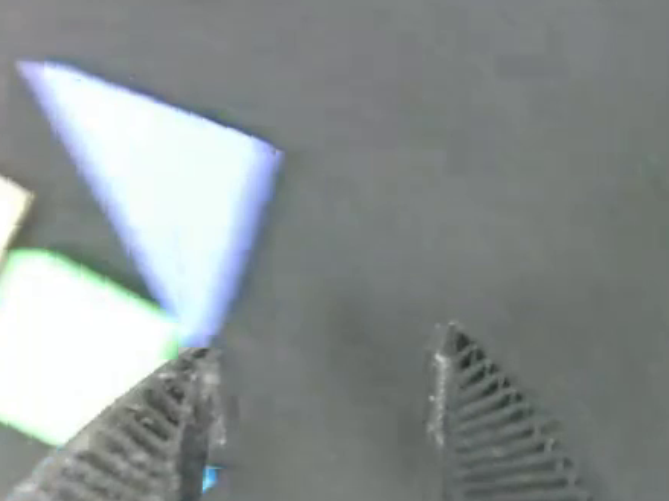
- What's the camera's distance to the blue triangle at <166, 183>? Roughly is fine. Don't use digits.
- Fifteen centimetres
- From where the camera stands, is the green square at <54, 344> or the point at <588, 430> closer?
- The green square at <54, 344>
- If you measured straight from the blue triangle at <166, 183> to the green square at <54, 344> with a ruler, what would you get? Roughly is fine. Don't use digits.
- Four centimetres
